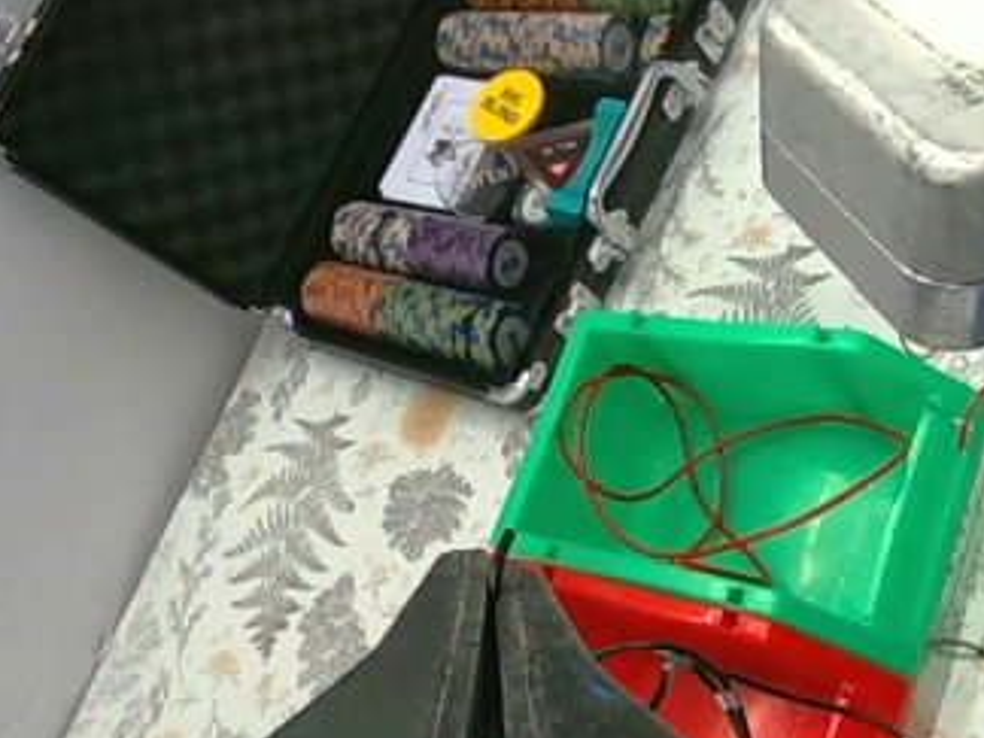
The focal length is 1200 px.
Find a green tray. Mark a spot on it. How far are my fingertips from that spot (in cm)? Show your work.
Where the fingertips would meet: pixel (493, 586), depth ≈ 14.9 cm
Green tray: pixel (842, 569), depth ≈ 51.8 cm
Forward = object depth − fingertip depth = 51.8 − 14.9 = 36.9 cm
Right of the fingertips ≈ 14.9 cm
Down from the fingertips ≈ 3.7 cm
Distance = √(forward² + right² + down²) = √(36.9² + 14.9² + 3.7²) = 40.0 cm
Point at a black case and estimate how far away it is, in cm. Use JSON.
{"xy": [220, 68], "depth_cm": 71.0}
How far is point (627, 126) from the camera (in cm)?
62.5
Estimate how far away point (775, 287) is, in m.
0.60
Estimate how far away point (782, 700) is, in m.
0.50
